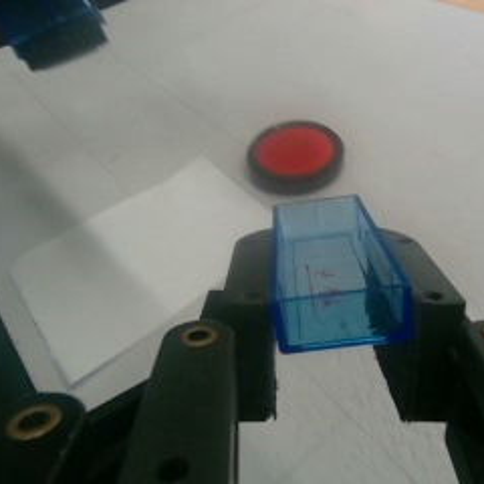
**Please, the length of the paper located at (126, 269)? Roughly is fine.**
Roughly 6 inches.

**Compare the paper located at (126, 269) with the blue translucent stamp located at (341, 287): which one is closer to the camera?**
The blue translucent stamp is the nearer one.

